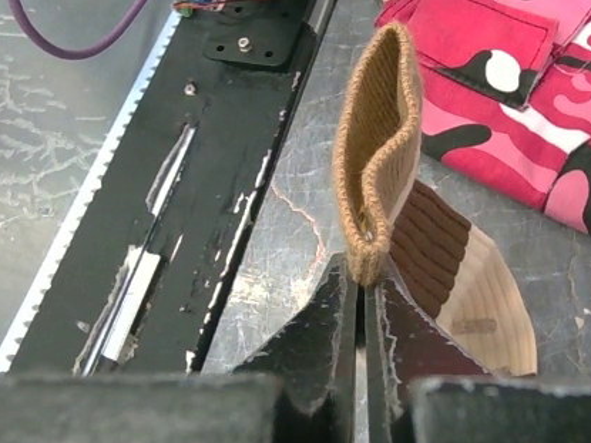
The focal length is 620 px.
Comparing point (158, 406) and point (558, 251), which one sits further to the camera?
point (558, 251)

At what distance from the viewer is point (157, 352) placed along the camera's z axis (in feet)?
1.277

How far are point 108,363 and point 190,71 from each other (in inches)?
8.67

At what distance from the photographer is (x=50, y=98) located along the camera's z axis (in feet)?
1.643

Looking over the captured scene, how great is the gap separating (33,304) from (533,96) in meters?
0.349

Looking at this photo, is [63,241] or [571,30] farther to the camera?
[63,241]

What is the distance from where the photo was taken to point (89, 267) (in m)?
0.425

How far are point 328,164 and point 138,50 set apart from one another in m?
0.196

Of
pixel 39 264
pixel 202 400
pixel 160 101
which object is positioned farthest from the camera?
pixel 160 101

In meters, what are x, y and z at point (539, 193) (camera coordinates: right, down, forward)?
(0.145, -0.017, 0.350)

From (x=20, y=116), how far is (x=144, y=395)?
0.514 m

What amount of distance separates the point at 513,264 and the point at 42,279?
305 millimetres

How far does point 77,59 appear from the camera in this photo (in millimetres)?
509

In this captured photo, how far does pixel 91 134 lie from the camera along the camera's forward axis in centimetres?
47.6

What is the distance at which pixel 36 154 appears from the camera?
0.479 metres

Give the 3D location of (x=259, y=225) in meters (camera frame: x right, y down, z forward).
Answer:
(-0.022, 0.002, 0.412)

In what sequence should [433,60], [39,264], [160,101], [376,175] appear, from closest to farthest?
[376,175] → [433,60] → [39,264] → [160,101]

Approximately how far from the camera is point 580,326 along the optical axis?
0.335 metres

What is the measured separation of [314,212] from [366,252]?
288 mm

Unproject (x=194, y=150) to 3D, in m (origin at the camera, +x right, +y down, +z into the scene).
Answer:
(-0.070, -0.051, 0.447)

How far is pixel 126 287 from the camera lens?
1.355ft

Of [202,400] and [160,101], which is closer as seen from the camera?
[202,400]

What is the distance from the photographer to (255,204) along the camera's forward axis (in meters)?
0.421
